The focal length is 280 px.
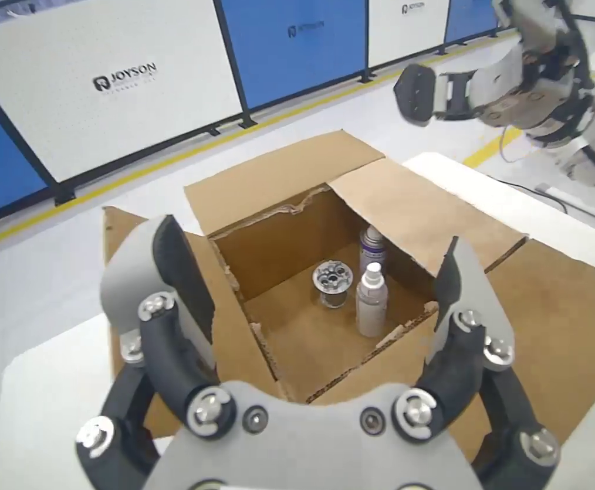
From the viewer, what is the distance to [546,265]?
0.262m

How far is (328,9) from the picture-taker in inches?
86.59

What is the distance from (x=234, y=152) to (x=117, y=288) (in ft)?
6.979

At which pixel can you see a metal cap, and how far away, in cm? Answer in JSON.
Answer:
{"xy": [331, 281], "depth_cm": 42.0}

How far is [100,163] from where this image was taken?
6.419 ft

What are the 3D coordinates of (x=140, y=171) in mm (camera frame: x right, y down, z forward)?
(-1161, -543, 2050)

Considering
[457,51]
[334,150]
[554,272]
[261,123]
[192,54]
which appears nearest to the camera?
[554,272]

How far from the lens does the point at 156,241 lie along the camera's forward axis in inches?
3.71

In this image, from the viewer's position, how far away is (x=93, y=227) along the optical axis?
1.688 metres

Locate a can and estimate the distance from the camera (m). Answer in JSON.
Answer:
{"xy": [372, 244], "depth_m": 0.389}

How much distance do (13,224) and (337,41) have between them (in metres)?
2.896

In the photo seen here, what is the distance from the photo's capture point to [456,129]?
1913 millimetres

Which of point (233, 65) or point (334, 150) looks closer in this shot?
point (334, 150)

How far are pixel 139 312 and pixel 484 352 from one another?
3.93 inches

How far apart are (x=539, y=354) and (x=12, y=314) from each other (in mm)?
1916

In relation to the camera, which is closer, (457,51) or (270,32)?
(270,32)

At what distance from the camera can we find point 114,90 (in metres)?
1.771

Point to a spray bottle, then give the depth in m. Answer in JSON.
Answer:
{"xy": [372, 299], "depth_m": 0.340}

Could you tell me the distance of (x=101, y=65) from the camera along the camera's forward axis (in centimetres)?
166.0

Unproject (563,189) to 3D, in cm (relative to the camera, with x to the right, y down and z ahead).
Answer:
(137.4, -28.1, 131.4)
